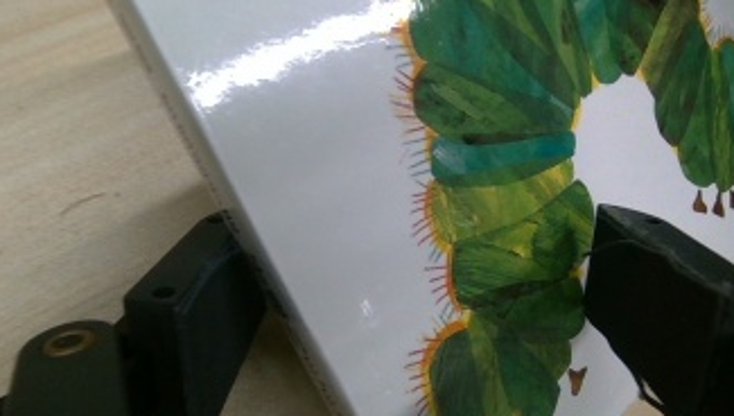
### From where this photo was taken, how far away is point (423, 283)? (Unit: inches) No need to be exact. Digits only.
3

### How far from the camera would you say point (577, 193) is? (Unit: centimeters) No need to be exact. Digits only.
9

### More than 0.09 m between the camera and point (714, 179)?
yes

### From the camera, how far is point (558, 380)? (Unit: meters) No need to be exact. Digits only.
0.09

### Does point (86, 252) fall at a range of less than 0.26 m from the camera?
yes

